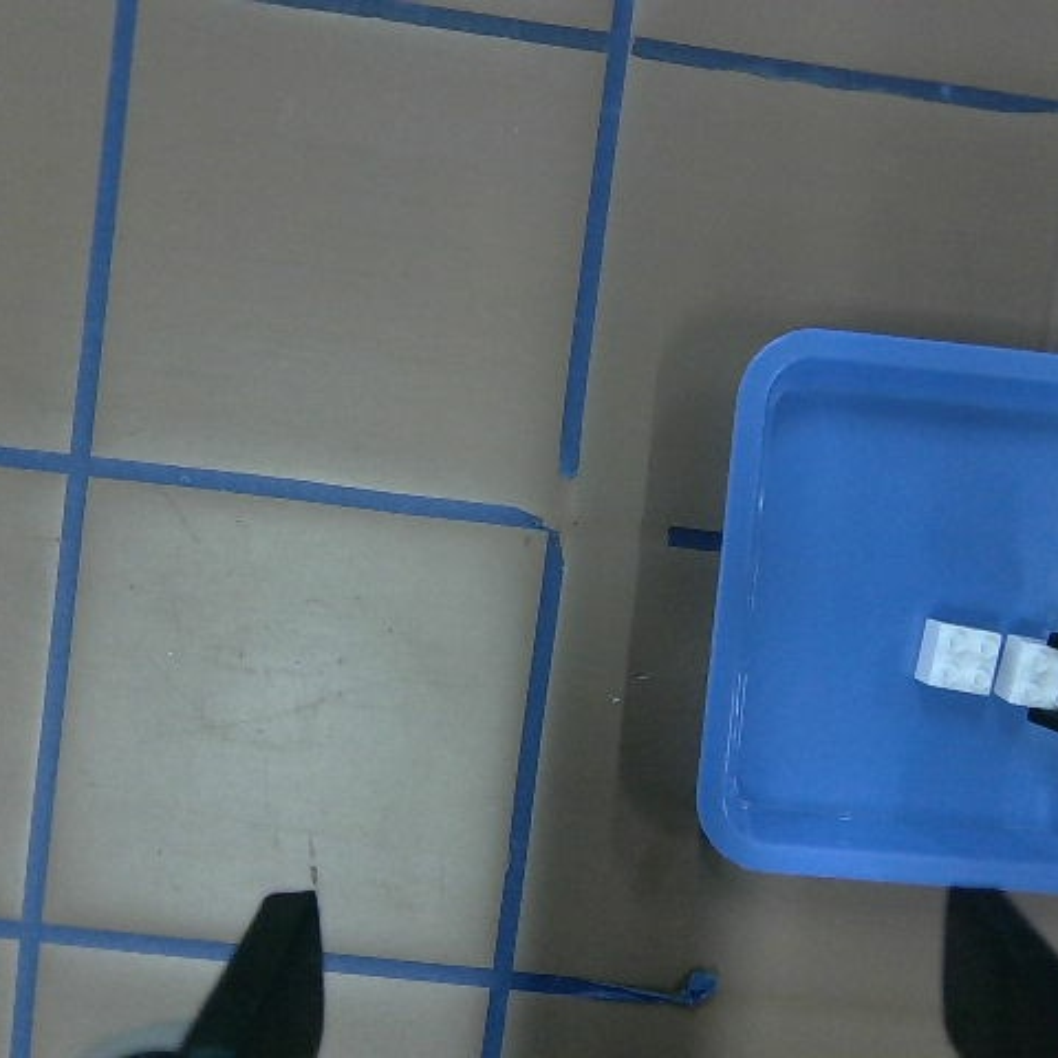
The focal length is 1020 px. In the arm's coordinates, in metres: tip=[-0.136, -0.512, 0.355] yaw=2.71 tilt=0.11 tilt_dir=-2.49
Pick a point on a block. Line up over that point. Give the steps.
Block: at (957, 660)
Going straight down, the gripper lands at: (551, 636)
Offset right in the picture ≈ 0.202 m
Offset up in the picture ≈ -0.014 m
Picture right, in the arm's axes = (cos(yaw), sin(yaw)) = (cos(2.71), sin(2.71)) = (-0.908, 0.418)
Picture up, in the arm's axes = (-sin(yaw), cos(yaw)) = (-0.418, -0.908)
Move = offset right × picture right + offset up × picture up = 0.202 × (-0.908, 0.418) + (-0.014) × (-0.418, -0.908) = (-0.178, 0.097) m
Target = tip + move = (-0.136, -0.512) + (-0.178, 0.097) = (-0.314, -0.415) m
Distance to move = √((-0.178)² + 0.097²) = 0.203 m
Lined up to begin with (within 0.02 m)? 0.203 ≥ 0.02, so no
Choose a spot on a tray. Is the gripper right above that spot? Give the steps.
Tray: at (1006, 490)
Going straight down, the gripper lands at: (551, 636)
Offset right in the picture ≈ 0.236 m
Offset up in the picture ≈ 0.071 m
Picture right, in the arm's axes = (cos(yaw), sin(yaw)) = (cos(2.71), sin(2.71)) = (-0.908, 0.418)
Picture up, in the arm's axes = (-sin(yaw), cos(yaw)) = (-0.418, -0.908)
Move = offset right × picture right + offset up × picture up = 0.236 × (-0.908, 0.418) + 0.071 × (-0.418, -0.908) = (-0.244, 0.034) m
Target = tip + move = (-0.136, -0.512) + (-0.244, 0.034) = (-0.380, -0.478) m
Distance to move = √((-0.244)² + 0.034²) = 0.246 m
Lined up (within 0.02 m)? 0.246 ≥ 0.02, so no
